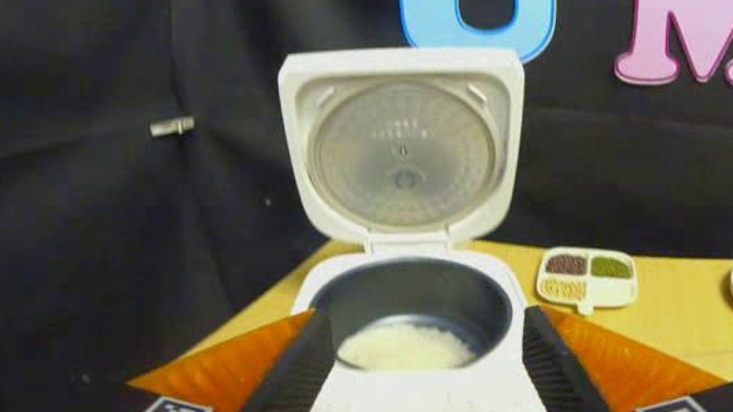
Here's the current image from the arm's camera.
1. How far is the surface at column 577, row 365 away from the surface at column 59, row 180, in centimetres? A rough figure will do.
88 centimetres
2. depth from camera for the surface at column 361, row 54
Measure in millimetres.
384 millimetres
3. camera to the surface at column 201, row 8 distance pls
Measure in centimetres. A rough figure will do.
82 centimetres
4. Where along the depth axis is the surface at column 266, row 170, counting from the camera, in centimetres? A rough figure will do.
97 centimetres
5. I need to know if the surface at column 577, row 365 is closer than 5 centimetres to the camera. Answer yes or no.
No
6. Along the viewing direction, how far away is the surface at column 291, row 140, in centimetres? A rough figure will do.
44 centimetres
